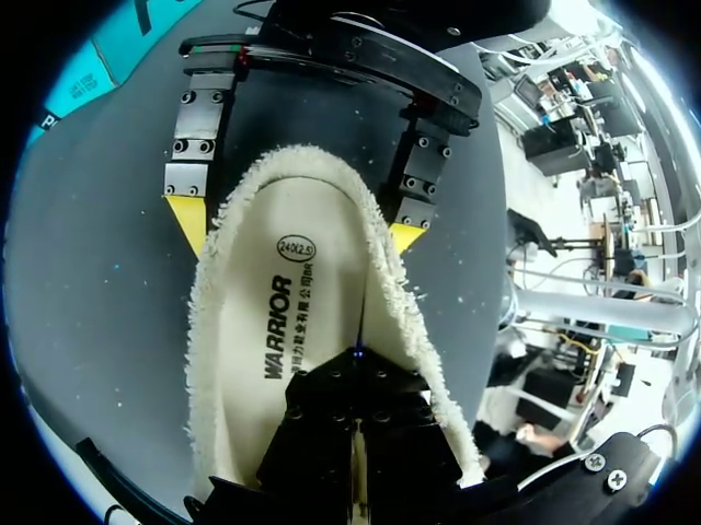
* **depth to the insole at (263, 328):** 9.5 centimetres
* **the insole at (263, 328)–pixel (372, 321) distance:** 4.9 centimetres
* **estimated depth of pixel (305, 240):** 10.0 centimetres
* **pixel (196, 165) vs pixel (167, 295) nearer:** Pixel (196, 165)
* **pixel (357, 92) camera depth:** 13.7 centimetres
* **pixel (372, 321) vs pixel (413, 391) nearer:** Pixel (413, 391)
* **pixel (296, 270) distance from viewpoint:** 10.1 centimetres
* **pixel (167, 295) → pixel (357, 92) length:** 18.7 centimetres
